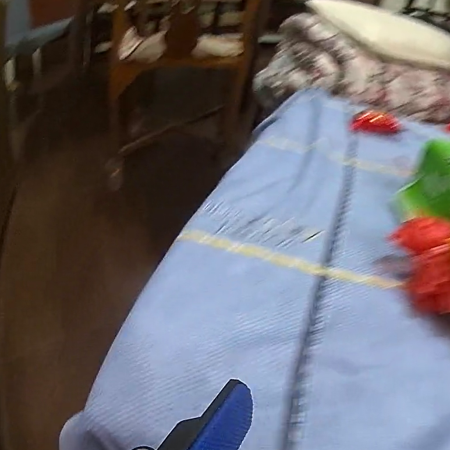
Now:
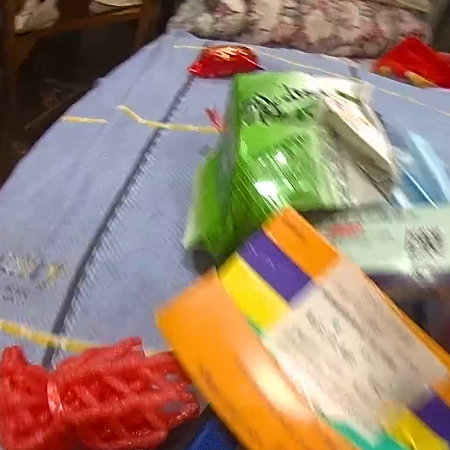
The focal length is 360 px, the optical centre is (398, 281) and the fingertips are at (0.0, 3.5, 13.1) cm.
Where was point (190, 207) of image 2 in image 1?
[403, 214]
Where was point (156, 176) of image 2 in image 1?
[365, 193]
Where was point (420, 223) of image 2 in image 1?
out of view
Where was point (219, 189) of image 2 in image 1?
[432, 203]
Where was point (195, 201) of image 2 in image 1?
[408, 210]
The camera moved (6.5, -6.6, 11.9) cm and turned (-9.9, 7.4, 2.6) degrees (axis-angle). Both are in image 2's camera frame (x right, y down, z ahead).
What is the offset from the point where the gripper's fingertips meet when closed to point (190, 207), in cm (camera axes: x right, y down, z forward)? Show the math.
Same point in image 1: (403, 214)
Lens distortion: too large to triangulate
Depth ≈ 15.0 cm
Right of the camera ≈ -10.0 cm
Down from the camera ≈ -3.5 cm
Offset = (right, down, depth) − fingertips = (-10.0, -3.5, 15.0) − (0.0, 3.5, 13.1) = (-10.0, -7.0, 1.9) cm
Between the fingers? no
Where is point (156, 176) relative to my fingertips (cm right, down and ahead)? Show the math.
Same point in image 1: (365, 193)
Lens distortion: too large to triangulate
Depth ≈ 16.2 cm
Right of the camera ≈ -13.5 cm
Down from the camera ≈ -5.9 cm
Offset = (right, down, depth) − fingertips = (-13.5, -5.9, 16.2) − (0.0, 3.5, 13.1) = (-13.5, -9.4, 3.1) cm
Between the fingers? no
